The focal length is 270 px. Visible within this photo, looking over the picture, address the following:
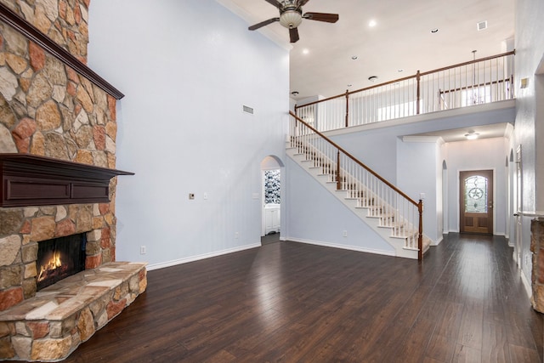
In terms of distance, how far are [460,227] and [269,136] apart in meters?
7.09

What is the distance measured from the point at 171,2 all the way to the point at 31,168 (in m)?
3.97

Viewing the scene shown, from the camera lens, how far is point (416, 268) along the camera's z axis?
4.61 metres

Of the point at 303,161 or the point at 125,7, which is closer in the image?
the point at 125,7

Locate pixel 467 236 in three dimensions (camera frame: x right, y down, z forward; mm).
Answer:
(5823, 1642, 8031)

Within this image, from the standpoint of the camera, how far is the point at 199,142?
5.23 metres

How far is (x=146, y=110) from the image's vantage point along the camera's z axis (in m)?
4.41

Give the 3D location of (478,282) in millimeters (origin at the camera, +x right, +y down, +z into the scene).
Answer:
(2992, 1468, 3922)

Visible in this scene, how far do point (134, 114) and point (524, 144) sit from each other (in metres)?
5.84

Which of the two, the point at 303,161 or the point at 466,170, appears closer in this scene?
the point at 303,161

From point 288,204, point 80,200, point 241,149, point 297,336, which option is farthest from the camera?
point 288,204

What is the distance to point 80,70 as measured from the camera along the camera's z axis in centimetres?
310

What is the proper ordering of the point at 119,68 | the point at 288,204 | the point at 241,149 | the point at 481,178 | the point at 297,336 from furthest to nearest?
1. the point at 481,178
2. the point at 288,204
3. the point at 241,149
4. the point at 119,68
5. the point at 297,336

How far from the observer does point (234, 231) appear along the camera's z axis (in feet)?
19.3

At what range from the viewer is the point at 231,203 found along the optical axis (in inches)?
230

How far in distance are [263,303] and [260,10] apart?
6.12m

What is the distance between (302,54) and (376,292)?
6.89 meters

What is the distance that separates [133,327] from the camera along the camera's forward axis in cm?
258

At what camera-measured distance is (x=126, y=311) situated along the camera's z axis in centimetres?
292

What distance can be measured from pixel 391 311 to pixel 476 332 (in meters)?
0.74

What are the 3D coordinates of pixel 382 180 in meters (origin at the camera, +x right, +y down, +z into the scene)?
(2.31, -0.02, 5.62)

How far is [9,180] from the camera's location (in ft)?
7.11

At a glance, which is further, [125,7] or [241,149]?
[241,149]
